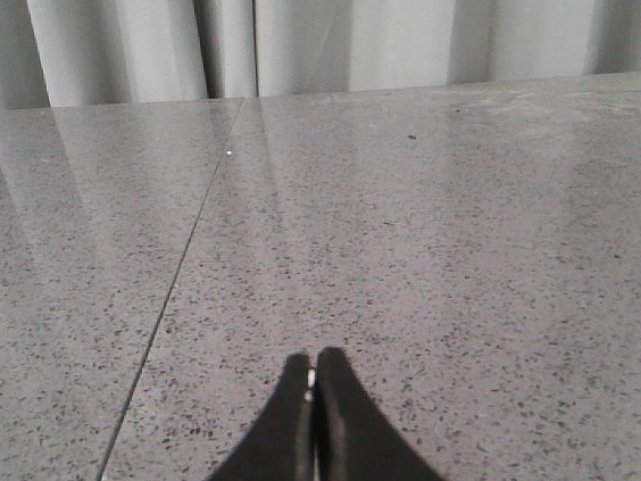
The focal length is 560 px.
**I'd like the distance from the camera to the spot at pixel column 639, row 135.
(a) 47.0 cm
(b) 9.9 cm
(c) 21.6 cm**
a

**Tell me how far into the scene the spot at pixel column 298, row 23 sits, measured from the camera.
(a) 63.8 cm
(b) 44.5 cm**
a

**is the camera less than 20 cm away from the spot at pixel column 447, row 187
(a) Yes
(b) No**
b

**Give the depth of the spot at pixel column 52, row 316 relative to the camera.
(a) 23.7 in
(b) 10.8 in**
b

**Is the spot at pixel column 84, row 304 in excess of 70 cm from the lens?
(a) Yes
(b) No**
b

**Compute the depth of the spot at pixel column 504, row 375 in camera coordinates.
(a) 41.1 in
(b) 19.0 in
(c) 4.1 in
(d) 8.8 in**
d

